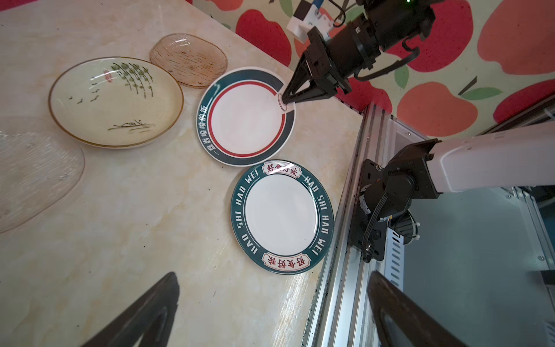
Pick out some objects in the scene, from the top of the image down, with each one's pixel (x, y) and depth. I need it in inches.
clear plastic plate: [194, 62]; 17.0 in
cream oval plate: [113, 102]; 13.1 in
cream oval plate: [242, 119]; 14.6 in
cream oval plate: [282, 216]; 13.0 in

